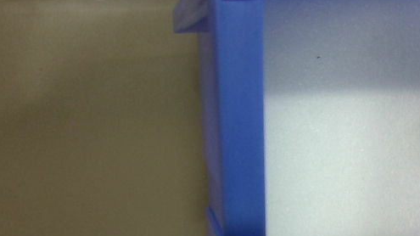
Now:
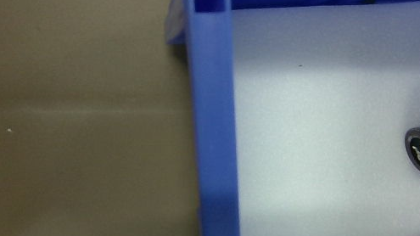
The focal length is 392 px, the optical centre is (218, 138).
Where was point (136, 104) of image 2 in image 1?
out of view
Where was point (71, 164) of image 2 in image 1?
[58, 59]
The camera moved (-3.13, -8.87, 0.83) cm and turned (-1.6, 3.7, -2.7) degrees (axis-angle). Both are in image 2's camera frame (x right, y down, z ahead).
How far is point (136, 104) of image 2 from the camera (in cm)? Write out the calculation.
Match in image 1: out of view, so can't triangulate
Depth ≈ 26.4 cm
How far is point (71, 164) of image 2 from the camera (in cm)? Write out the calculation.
Match in image 1: (58, 59)
Lens distortion: small
Without the rotation = (58, 59) rotated by (1.6, -3.7, 2.7) degrees = (31, 37)
Shift in y = 37 - 164 = -127 px
Pixels from centre = 37 - 138 = -101 px
Depth = (focal length · move down - pixels from centre · move ahead) / shift = (392 · (-8.87) - (-101) · 0.83) / (-127) = (-3477.04 - (-83.83)) / (-127) = -3393.21 / (-127) = 26.7 cm
